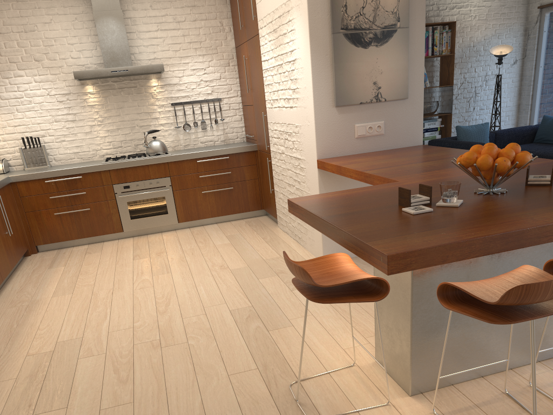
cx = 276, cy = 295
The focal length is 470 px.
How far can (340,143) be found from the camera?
3949mm

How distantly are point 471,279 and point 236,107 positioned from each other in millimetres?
4892

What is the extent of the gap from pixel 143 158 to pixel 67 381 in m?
3.48

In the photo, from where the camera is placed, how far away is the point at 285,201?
511 centimetres

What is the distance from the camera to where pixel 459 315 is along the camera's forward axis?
225 cm

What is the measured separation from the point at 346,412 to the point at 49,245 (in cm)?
471

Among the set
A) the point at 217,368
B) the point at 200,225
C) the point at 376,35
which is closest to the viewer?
the point at 217,368

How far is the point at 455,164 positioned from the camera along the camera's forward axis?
222 cm

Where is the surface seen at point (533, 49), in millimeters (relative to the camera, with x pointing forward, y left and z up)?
(7516, -4100, 3914)

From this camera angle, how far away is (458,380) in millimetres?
2396

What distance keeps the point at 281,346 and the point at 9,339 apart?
2.04 m

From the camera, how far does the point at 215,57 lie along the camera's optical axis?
5.93 m

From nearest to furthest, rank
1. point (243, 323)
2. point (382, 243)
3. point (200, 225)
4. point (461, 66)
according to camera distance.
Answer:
point (382, 243)
point (243, 323)
point (200, 225)
point (461, 66)

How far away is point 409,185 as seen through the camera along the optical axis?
2.59 metres

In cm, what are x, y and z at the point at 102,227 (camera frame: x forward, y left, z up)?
(570, 211, 82)

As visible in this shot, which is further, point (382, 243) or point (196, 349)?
point (196, 349)

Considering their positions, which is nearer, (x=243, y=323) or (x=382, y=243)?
(x=382, y=243)

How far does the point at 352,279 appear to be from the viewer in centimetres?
203

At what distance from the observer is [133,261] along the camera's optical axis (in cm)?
494

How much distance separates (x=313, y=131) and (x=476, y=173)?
1.94 m

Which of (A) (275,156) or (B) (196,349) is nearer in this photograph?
(B) (196,349)

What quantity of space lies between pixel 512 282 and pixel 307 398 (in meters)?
1.11

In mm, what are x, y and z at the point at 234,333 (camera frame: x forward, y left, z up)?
(3176, 286, -255)
